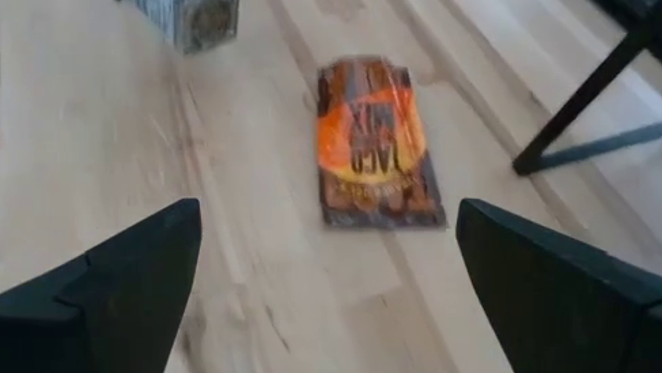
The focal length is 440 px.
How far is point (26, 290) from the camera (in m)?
0.062
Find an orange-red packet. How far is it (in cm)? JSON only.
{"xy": [379, 188], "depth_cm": 29.1}
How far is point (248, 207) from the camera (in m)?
0.281
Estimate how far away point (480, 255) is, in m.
0.099
